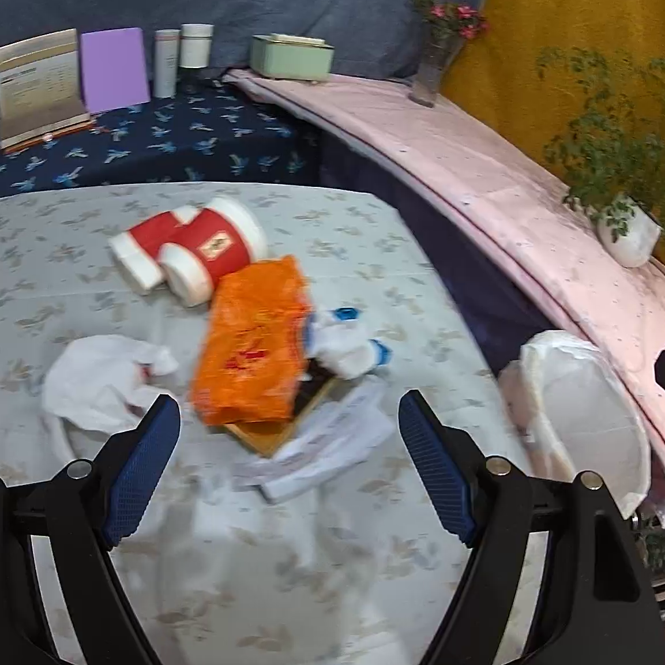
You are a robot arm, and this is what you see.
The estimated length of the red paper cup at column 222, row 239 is 0.09 metres.
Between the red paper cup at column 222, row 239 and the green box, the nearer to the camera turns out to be the red paper cup.
